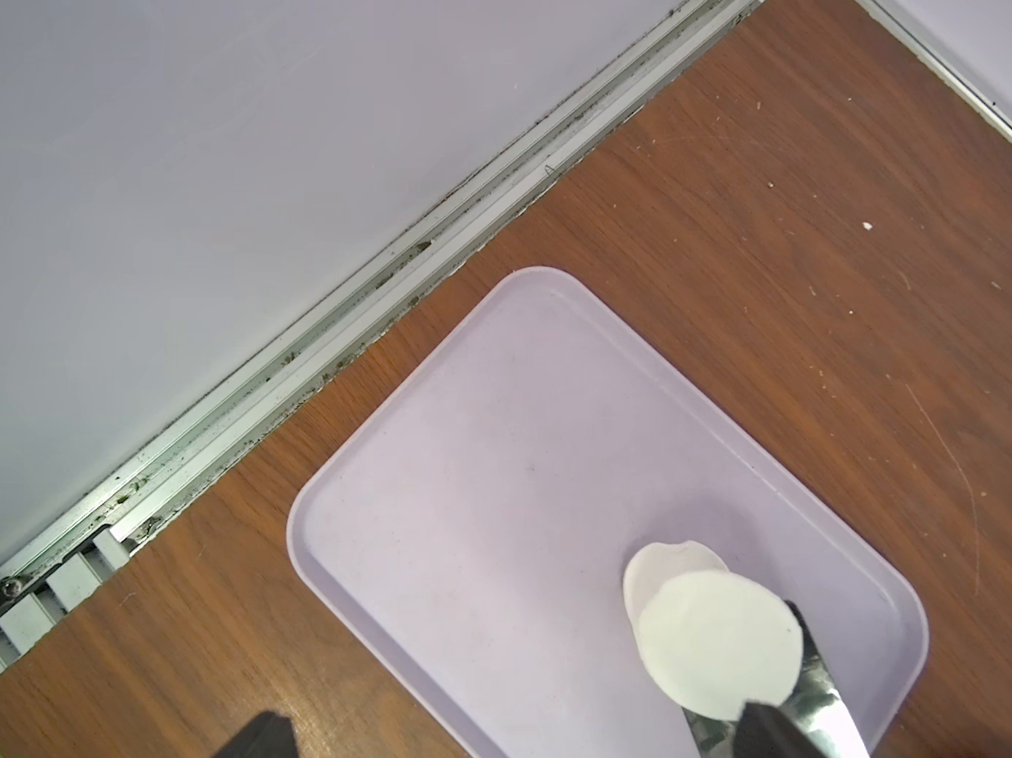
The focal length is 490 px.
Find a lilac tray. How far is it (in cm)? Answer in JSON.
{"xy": [473, 463], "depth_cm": 28.9}
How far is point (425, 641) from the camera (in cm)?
26.6
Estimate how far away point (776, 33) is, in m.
0.383
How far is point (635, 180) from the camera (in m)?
0.344
